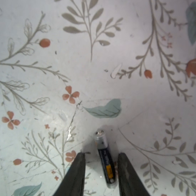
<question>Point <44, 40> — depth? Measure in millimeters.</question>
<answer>83 mm</answer>
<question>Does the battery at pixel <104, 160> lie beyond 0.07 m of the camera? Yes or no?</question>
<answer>yes</answer>
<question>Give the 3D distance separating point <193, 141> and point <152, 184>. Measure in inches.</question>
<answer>1.9 in</answer>
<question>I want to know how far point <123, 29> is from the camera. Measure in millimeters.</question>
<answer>77 mm</answer>
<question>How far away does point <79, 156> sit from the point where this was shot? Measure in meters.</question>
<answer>0.090 m</answer>
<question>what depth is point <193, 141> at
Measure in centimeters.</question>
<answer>9.0 cm</answer>
